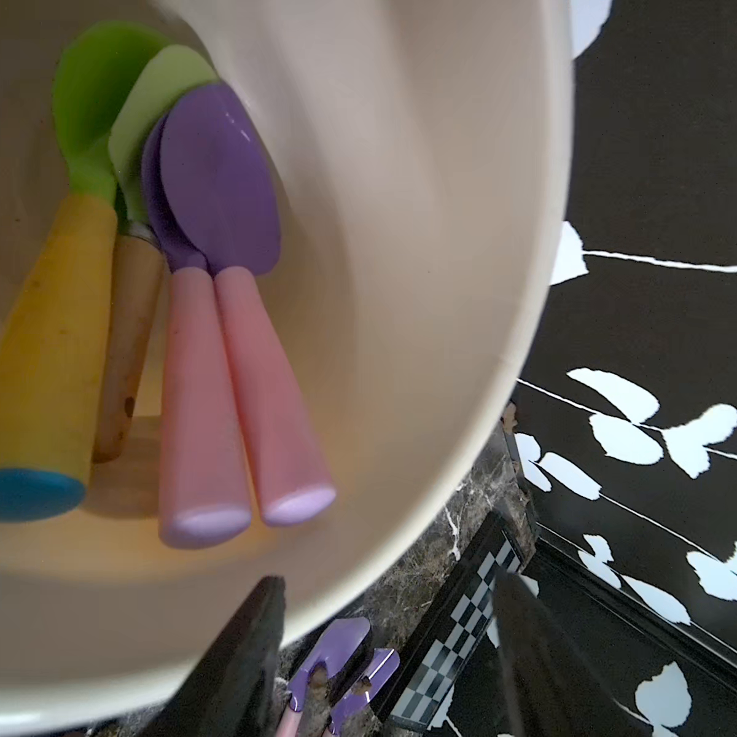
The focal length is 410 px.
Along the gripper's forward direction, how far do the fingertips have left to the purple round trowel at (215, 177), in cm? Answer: The purple round trowel at (215, 177) is 14.3 cm ahead.
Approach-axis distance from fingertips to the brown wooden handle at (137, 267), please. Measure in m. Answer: It's 0.096 m.
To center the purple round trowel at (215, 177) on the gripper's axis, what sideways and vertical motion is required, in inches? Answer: The in-plane displacement from the gripper axis to the purple round trowel at (215, 177) amounts to 3.0 in to the left and 2.8 in up.
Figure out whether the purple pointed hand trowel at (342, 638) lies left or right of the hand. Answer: Left!
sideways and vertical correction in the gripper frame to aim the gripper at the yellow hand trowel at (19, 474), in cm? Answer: The sideways and vertical offset from the gripper's axis to the yellow hand trowel at (19, 474) is 7.8 cm to the left and 2.7 cm up.
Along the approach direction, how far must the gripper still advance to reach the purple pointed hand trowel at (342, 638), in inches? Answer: Roughly 7.8 in ahead of the tips.
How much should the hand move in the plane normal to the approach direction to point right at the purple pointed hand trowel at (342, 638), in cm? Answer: To line the gripper up with the purple pointed hand trowel at (342, 638) in its own frame, it should move 4.2 cm to the left and 34.9 cm down.
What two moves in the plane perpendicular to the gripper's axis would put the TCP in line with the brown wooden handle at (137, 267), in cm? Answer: The sideways and vertical offset from the gripper's axis to the brown wooden handle at (137, 267) is 9.5 cm to the left and 4.5 cm up.
